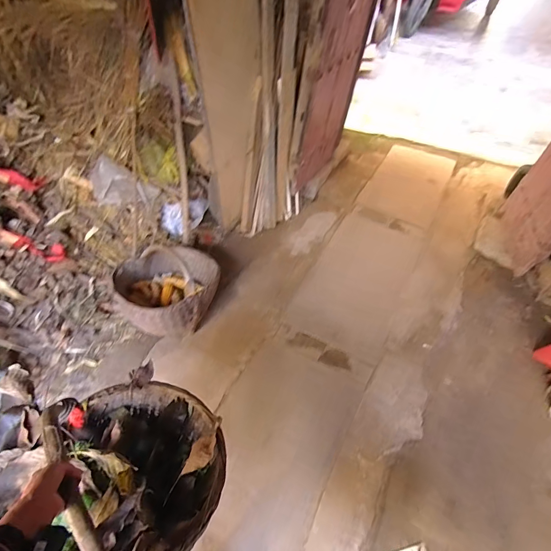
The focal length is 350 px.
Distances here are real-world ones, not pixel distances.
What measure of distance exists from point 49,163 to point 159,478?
5.204 feet

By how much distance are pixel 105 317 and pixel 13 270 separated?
41.5 centimetres

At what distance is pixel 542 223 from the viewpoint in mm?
1752

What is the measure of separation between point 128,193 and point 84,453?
131.3cm

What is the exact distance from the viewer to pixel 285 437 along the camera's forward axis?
1226 mm

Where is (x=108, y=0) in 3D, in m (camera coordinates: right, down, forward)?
(-0.720, -1.153, 1.566)

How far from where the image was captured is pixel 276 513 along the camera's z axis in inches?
41.42

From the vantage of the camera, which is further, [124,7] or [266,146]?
[266,146]

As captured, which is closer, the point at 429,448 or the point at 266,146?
the point at 429,448

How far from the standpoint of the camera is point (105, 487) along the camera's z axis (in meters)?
0.645

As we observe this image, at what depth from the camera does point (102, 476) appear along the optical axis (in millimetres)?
656

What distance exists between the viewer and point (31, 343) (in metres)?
1.289

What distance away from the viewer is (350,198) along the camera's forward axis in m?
2.230

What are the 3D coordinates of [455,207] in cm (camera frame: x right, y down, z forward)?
(101.6, -36.4, 223.6)

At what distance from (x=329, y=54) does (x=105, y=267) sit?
1350mm

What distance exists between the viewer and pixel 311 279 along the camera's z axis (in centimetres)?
175.9

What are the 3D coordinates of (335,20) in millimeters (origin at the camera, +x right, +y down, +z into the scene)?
(222, -998, 1587)

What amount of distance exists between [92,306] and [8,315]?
322 mm

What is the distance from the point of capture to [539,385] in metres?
1.545

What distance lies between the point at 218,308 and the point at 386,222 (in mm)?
1068

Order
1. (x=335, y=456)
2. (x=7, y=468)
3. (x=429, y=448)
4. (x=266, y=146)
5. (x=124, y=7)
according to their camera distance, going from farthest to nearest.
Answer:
(x=266, y=146), (x=124, y=7), (x=429, y=448), (x=335, y=456), (x=7, y=468)

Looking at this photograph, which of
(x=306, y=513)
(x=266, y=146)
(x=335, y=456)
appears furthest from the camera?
(x=266, y=146)

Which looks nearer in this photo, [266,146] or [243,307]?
[243,307]
